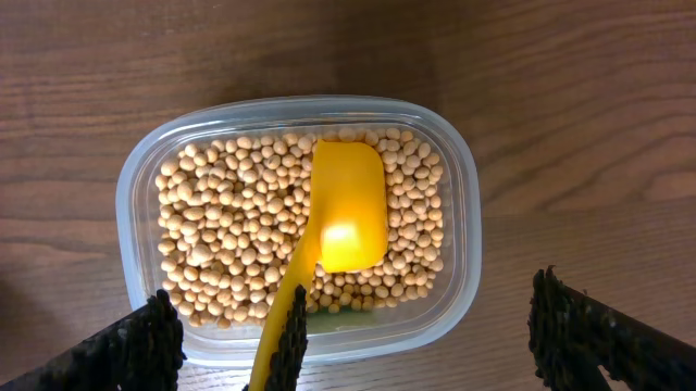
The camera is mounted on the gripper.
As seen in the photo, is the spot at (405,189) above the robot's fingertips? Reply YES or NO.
YES.
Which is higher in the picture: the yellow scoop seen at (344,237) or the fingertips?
The yellow scoop seen at (344,237).
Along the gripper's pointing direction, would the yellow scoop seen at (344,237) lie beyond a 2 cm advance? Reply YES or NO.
YES.
